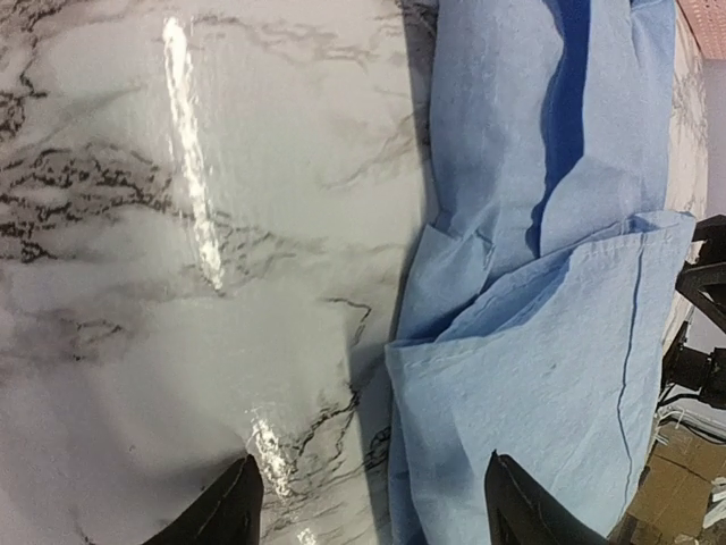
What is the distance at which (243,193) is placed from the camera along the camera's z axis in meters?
0.081

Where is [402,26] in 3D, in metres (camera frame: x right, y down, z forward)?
(0.009, -0.073, 0.093)

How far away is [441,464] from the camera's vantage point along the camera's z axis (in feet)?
0.361

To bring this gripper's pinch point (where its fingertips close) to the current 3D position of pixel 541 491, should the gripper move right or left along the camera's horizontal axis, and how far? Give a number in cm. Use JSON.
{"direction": "right", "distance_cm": 3.7}

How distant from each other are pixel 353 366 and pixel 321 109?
71mm

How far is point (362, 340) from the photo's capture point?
0.109m

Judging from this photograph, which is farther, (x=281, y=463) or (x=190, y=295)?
(x=281, y=463)

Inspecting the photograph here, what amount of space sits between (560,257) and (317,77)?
109 mm

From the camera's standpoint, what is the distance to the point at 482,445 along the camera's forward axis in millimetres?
123

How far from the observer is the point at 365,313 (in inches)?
4.25

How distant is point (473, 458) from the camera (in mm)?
121

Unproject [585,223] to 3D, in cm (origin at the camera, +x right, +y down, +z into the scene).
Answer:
(9.4, -2.5, 14.8)

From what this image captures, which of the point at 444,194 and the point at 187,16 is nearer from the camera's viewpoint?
the point at 187,16

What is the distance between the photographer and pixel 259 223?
85 millimetres

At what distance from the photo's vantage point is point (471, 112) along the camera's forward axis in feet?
0.313

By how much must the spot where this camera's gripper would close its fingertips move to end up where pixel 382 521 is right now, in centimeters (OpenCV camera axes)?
(0.4, 4.6, 4.3)

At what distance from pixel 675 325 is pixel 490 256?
1.740 ft

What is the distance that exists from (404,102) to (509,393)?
0.103m

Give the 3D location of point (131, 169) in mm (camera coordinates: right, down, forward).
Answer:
(-49, -23, 66)

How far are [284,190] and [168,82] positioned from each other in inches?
1.45

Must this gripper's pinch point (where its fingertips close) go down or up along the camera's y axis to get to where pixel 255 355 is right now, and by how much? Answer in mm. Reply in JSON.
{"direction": "up", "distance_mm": 34}

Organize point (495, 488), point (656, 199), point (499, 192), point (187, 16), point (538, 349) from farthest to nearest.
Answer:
point (656, 199) > point (538, 349) > point (499, 192) > point (495, 488) > point (187, 16)

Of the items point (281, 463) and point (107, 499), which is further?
point (281, 463)

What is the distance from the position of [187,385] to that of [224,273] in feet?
0.095

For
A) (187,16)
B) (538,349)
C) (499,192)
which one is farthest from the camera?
(538,349)

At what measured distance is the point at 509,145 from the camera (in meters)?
0.102

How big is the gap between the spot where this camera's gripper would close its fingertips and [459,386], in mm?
39
